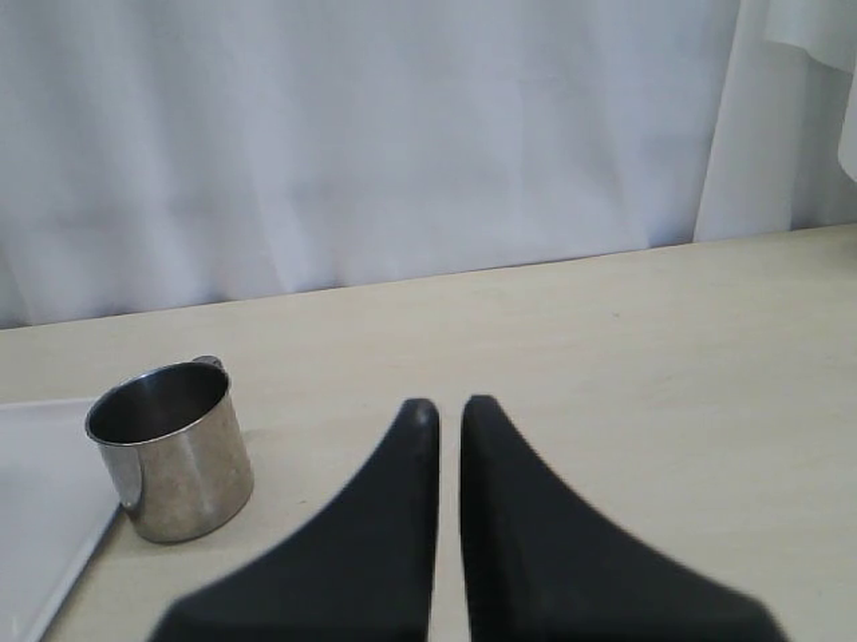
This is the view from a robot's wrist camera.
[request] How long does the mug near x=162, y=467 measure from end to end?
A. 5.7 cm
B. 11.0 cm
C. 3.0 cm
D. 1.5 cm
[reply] B
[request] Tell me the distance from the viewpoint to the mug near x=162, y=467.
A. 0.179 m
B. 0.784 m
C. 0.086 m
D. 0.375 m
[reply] D
